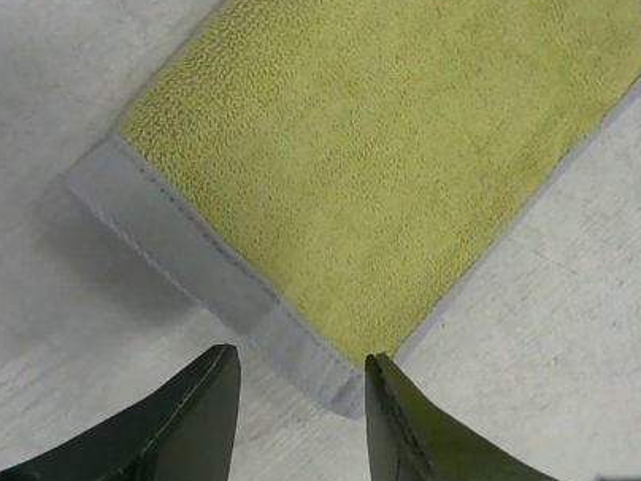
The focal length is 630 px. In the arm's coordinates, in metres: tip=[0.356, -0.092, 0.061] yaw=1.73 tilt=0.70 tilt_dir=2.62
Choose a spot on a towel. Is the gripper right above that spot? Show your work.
Towel: at (332, 151)
Going straight down, the gripper lands at: (242, 309)
Offset right in the image: about 0.029 m
Offset up in the image: about 0.044 m
Image right, in the arm's axes = (cos(yaw), sin(yaw)) = (cos(1.73), sin(1.73)) = (-0.159, 0.987)
Image up, in the arm's axes = (-sin(yaw), cos(yaw)) = (-0.987, -0.159)
Move = offset right * image right + offset up * image up = 0.029 * (-0.159, 0.987) + 0.044 * (-0.987, -0.159) = (-0.048, 0.022) m
Goal = tip + move = (0.356, -0.092) + (-0.048, 0.022) = (0.308, -0.070) m
Length of the move = sqrt((-0.048)^2 + 0.022^2) = 0.053 m
Lined up (within 0.02 m)? 0.053 >= 0.02, so no
